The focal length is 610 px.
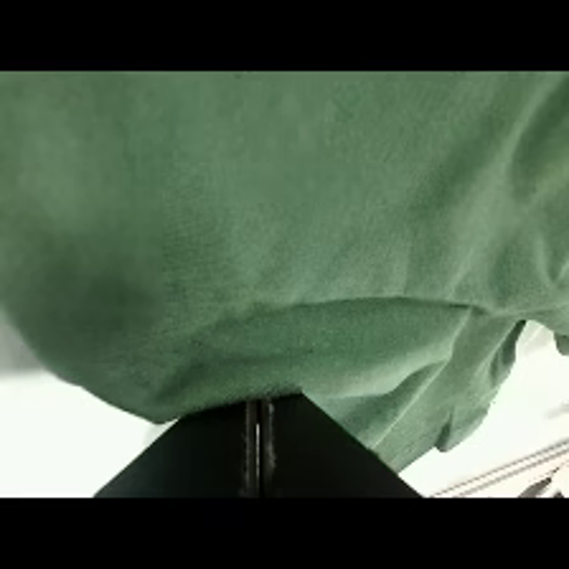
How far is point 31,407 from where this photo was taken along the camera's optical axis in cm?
14.2

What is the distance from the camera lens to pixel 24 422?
0.474 feet

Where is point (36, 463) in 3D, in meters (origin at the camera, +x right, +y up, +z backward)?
(-0.059, -0.043, -0.156)

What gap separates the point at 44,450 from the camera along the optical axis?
0.155 metres

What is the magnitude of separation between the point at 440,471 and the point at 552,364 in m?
0.084

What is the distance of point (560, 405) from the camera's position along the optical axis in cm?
37.9

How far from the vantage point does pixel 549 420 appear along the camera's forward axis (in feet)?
1.280

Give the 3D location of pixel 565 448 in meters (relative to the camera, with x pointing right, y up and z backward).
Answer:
(0.227, -0.117, -0.462)

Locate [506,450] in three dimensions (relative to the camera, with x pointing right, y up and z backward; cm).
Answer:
(15.2, -9.9, -38.5)

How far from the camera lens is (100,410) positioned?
0.510 feet

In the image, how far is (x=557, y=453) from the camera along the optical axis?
462 millimetres

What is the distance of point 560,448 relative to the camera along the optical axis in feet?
1.492

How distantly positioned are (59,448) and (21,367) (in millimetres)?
34

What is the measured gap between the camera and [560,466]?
19.52 inches

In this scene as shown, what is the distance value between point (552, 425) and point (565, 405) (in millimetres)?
23
